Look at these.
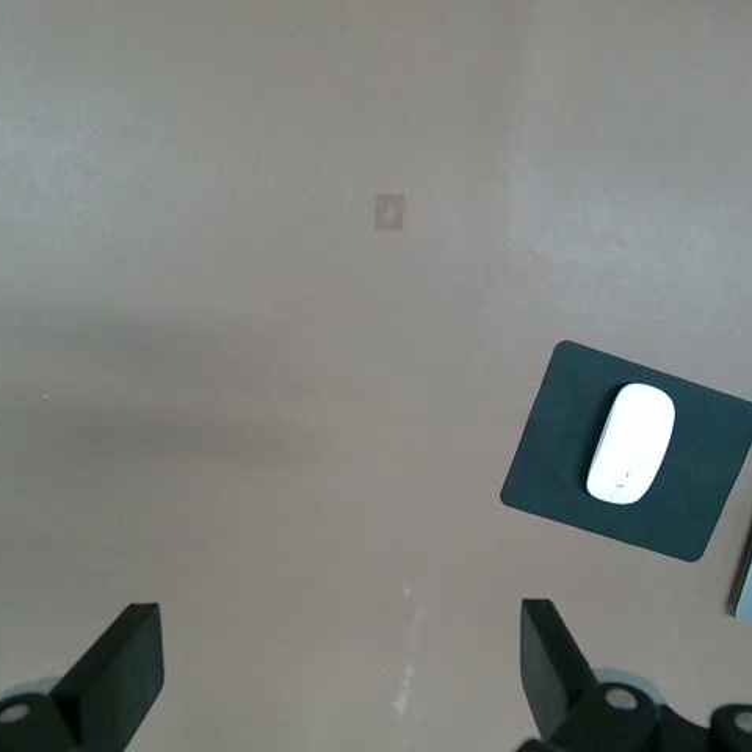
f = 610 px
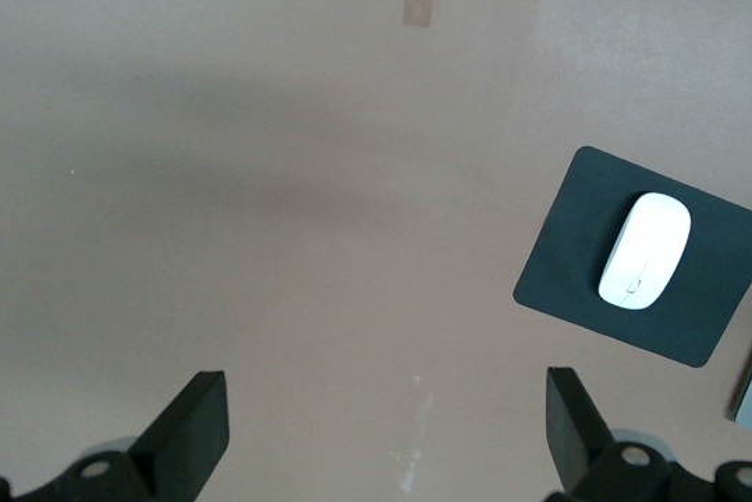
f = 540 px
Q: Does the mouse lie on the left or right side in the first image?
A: right
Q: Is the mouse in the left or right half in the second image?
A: right
